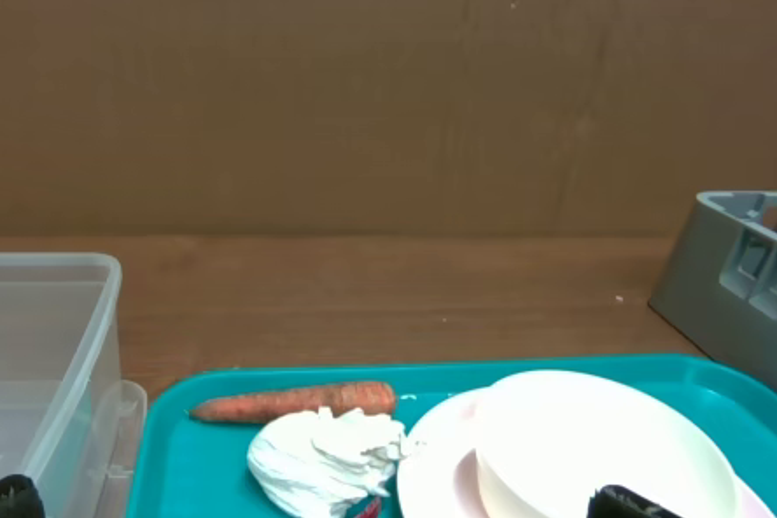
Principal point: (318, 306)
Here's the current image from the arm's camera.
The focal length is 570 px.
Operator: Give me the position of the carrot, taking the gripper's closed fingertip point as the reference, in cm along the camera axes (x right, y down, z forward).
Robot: [-3.9, 2.8, 25.3]
